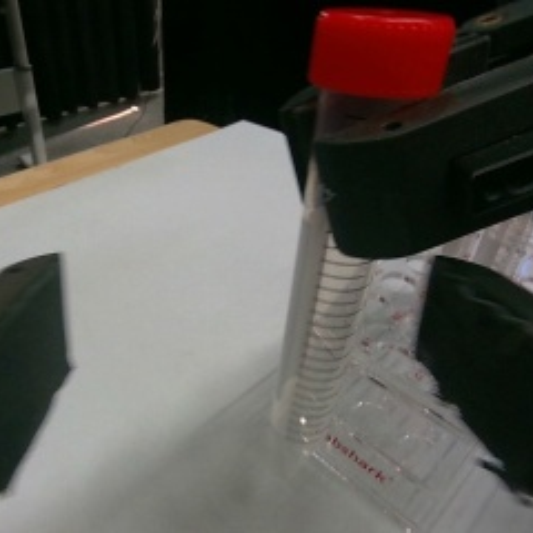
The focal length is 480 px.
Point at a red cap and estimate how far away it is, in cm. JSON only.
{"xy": [378, 47], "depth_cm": 7.6}
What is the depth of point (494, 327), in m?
0.073
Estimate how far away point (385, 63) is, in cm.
7.6
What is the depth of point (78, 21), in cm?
217.0
